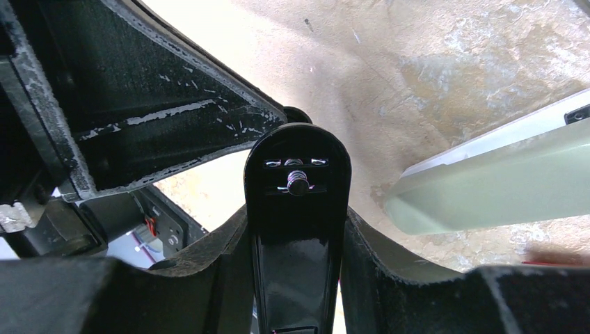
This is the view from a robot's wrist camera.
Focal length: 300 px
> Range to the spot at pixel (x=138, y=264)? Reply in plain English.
The depth of the spot at pixel (x=138, y=264) is 52.9 centimetres.
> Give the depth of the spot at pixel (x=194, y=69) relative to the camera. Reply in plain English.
The camera's distance to the spot at pixel (x=194, y=69) comes out to 10.6 centimetres.
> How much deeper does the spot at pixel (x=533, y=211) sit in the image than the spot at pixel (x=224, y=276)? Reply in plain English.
The depth of the spot at pixel (x=533, y=211) minus the depth of the spot at pixel (x=224, y=276) comes out to 3.7 centimetres.
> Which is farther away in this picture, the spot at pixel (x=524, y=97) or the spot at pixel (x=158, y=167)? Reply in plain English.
Between the spot at pixel (x=524, y=97) and the spot at pixel (x=158, y=167), the greater distance from the camera belongs to the spot at pixel (x=524, y=97).
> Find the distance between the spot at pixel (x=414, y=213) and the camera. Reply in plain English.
The picture puts the spot at pixel (x=414, y=213) at a depth of 15.1 centimetres.
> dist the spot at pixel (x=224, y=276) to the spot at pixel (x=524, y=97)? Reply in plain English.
The real-world distance between the spot at pixel (x=224, y=276) and the spot at pixel (x=524, y=97) is approximately 15.2 centimetres.
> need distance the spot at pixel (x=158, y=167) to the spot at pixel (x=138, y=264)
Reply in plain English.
A string stretched from the spot at pixel (x=158, y=167) to the spot at pixel (x=138, y=264) would measure 50.1 centimetres.
